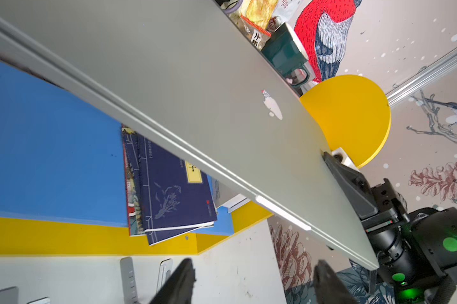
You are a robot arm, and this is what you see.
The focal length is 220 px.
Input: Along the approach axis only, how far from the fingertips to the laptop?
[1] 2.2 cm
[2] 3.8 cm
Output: 2
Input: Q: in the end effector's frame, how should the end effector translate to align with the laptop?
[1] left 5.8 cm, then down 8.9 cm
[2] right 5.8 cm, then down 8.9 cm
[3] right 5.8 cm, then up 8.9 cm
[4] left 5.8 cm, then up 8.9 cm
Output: 4
